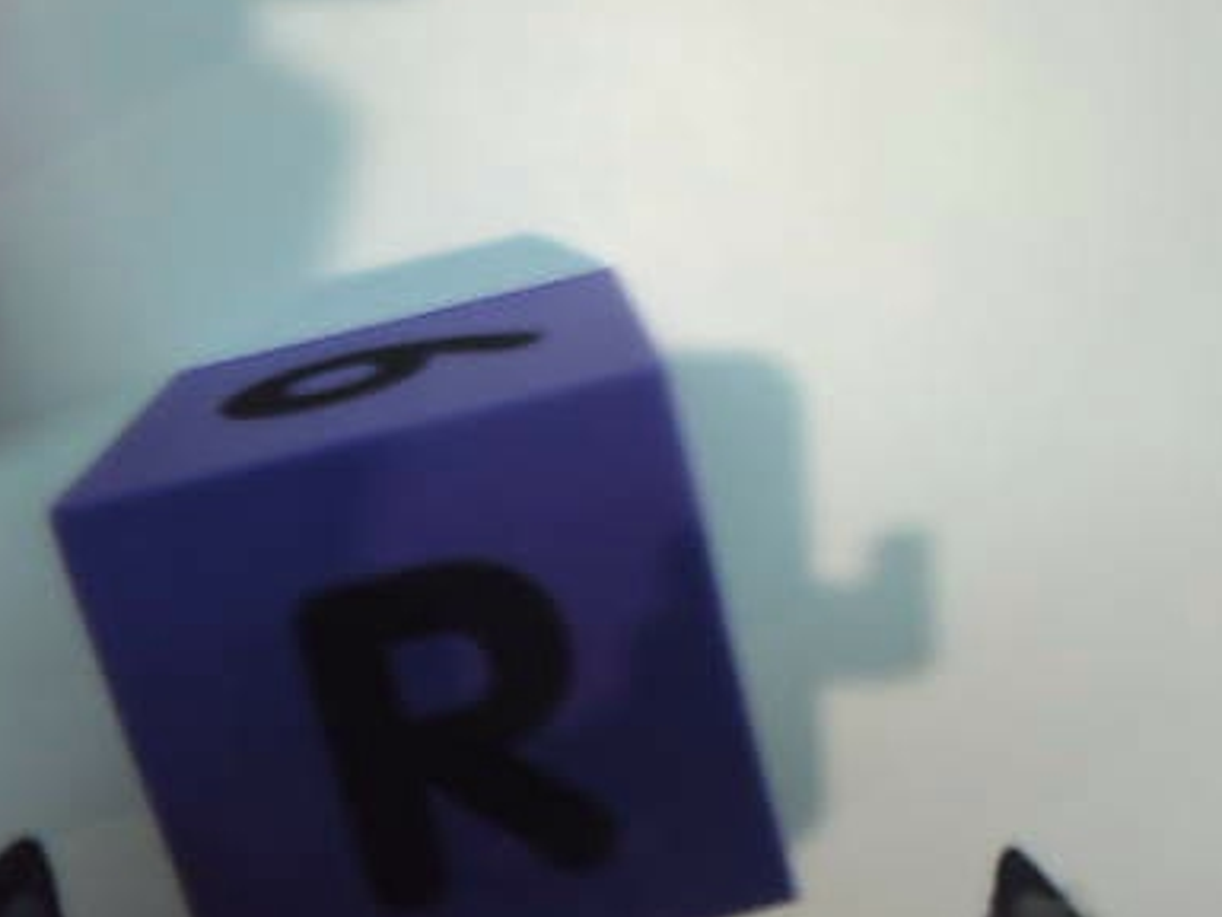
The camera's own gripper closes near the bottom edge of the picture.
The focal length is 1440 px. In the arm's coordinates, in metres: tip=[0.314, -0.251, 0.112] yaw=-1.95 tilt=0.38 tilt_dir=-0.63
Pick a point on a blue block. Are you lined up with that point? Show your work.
Blue block: pixel (399, 603)
Where the gripper would land: (516, 731)
Error right in the picture ~ -0.010 m
Error up in the picture ~ 0.011 m
Picture right, in the arm's axes = (cos(yaw), sin(yaw)) = (cos(-1.95), sin(-1.95)) = (-0.370, -0.929)
Picture up, in the arm's axes = (-sin(yaw), cos(yaw)) = (0.929, -0.370)
Move = error right * picture right + error up * picture up = -0.010 * (-0.370, -0.929) + 0.011 * (0.929, -0.370) = (0.014, 0.005) m
New position = tip + move = (0.314, -0.251) + (0.014, 0.005) = (0.328, -0.246) m
Distance to move = sqrt(0.014**2 + 0.005**2) = 0.015 m
Lined up (within 0.02 m)? 0.015 < 0.02, so yes
